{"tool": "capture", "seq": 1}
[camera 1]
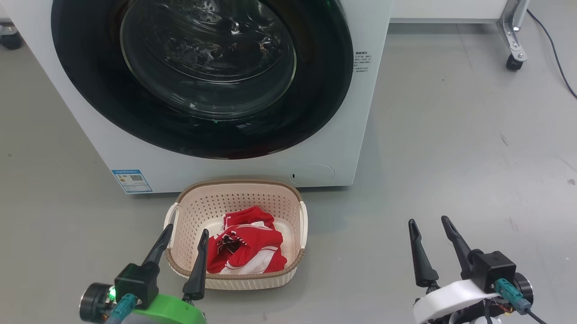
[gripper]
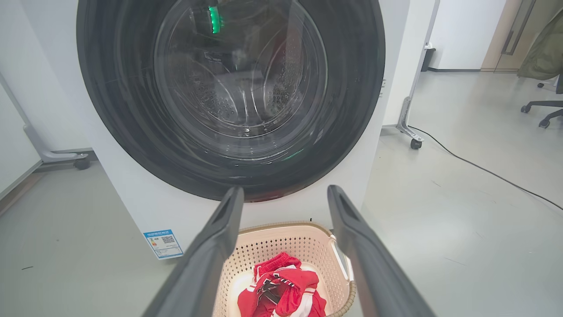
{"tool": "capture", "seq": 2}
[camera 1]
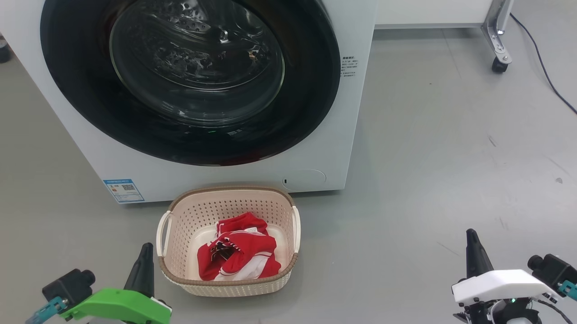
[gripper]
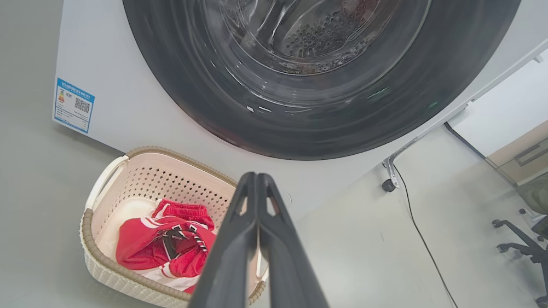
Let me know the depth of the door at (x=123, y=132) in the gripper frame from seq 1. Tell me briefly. About 35.8 centimetres from the camera.
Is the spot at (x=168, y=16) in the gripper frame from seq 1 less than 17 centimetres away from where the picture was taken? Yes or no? no
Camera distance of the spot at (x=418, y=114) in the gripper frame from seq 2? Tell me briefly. 37.7 centimetres.
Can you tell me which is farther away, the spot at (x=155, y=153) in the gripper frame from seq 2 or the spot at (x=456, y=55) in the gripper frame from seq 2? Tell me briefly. Probably the spot at (x=155, y=153) in the gripper frame from seq 2.
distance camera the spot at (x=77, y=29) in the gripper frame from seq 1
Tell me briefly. About 26.6 centimetres from the camera.
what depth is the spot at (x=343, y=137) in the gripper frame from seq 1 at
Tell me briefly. I'd say 39.9 centimetres.
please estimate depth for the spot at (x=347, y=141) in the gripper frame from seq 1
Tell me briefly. 40.5 centimetres.
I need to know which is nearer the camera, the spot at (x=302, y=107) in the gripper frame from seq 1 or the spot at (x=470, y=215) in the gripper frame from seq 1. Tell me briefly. The spot at (x=302, y=107) in the gripper frame from seq 1 sits closer.
